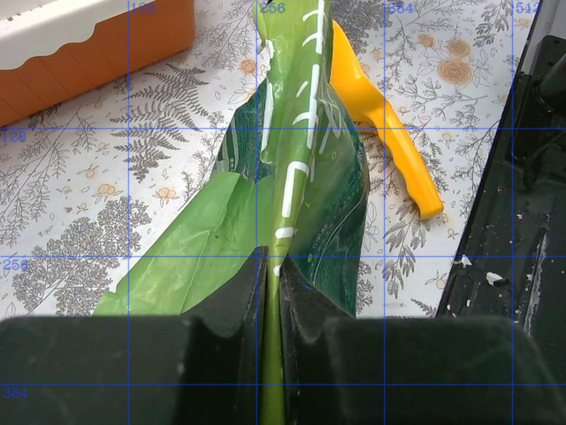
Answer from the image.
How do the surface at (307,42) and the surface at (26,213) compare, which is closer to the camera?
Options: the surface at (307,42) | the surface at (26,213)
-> the surface at (307,42)
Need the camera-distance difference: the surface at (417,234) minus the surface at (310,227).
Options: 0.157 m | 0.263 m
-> 0.157 m
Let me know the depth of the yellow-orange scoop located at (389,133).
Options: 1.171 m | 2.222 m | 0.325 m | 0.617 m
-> 0.325 m
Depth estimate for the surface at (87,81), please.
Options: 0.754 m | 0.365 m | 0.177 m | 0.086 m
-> 0.365 m
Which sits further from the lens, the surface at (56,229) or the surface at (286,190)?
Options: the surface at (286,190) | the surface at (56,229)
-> the surface at (56,229)
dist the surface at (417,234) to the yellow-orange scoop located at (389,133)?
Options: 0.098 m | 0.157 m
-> 0.098 m
